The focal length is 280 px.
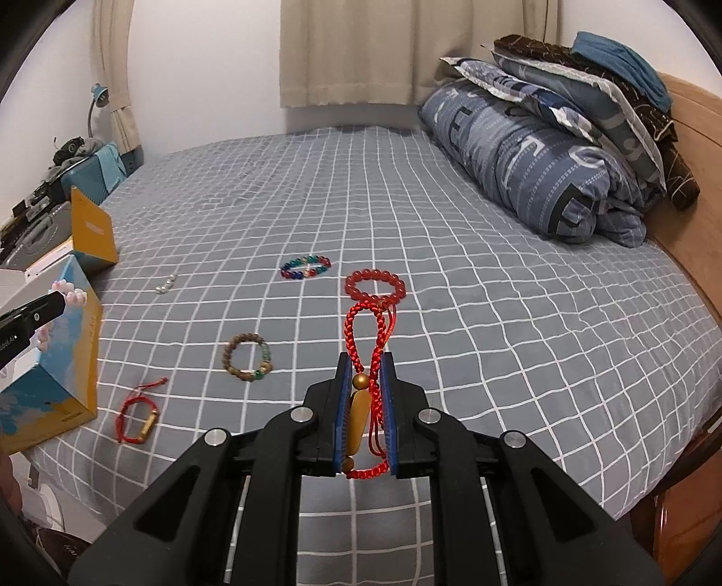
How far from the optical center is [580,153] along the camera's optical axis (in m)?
0.36

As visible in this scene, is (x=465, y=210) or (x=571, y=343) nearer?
(x=571, y=343)

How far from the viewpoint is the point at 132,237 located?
1.721 feet

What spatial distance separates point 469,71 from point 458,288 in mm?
809

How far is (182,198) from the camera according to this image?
2.289 ft

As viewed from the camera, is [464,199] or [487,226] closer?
[487,226]

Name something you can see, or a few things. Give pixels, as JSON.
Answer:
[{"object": "curtains", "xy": [352, 50]}, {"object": "red braided cord bracelet", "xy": [368, 356]}]

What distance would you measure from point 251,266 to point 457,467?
42.4 centimetres

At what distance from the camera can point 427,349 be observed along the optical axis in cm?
29.8

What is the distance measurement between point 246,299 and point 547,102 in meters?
0.66

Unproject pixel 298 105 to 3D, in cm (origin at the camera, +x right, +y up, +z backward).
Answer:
(-27.2, 73.6, -88.0)

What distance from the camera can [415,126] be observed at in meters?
1.08

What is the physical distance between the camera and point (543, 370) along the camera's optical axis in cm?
26.1

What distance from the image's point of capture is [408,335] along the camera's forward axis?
0.31 metres

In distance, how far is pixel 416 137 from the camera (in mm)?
1002

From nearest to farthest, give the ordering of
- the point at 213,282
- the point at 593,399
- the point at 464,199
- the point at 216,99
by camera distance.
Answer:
the point at 593,399 → the point at 213,282 → the point at 464,199 → the point at 216,99

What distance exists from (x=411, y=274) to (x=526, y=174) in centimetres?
35.1

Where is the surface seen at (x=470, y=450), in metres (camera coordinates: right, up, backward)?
(0.025, -0.039, -0.058)
